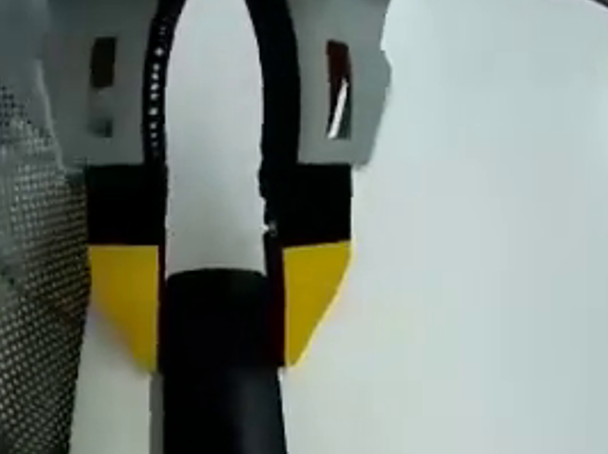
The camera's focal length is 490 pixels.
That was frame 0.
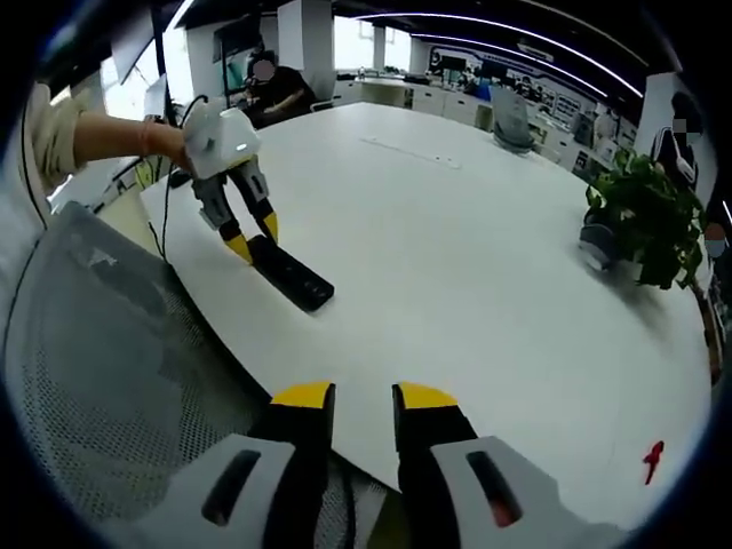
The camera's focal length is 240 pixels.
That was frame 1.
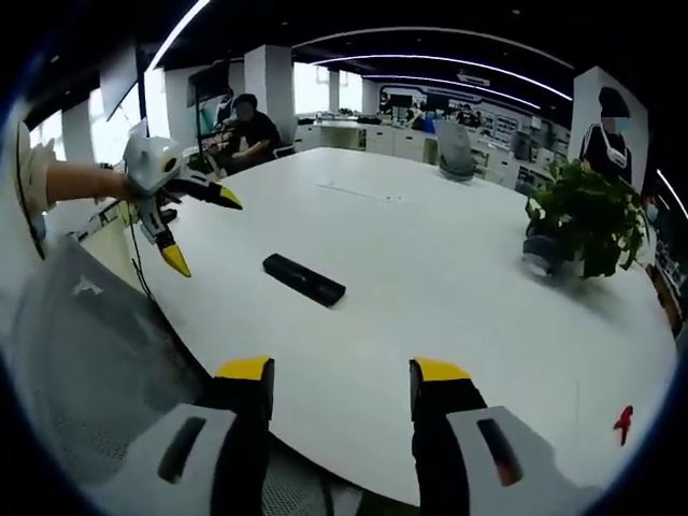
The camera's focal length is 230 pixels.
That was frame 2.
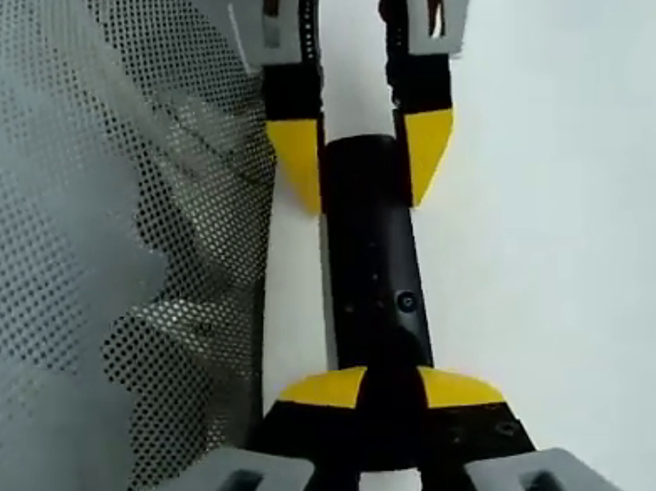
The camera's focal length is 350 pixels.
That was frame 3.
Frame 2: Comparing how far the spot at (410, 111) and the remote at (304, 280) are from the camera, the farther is the spot at (410, 111).
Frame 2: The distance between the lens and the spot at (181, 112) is 105.0 in.
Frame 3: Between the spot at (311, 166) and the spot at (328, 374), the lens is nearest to the spot at (328, 374).
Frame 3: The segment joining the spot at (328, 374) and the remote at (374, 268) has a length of 2.1 in.
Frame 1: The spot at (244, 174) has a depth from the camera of 9.9 in.
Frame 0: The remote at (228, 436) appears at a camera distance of 5.2 in.
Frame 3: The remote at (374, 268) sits 5.8 in from the camera.
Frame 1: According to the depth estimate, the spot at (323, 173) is 18.9 in from the camera.
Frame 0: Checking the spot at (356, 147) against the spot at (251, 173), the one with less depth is the spot at (356, 147).
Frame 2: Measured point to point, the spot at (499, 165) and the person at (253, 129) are 107.1 in apart.
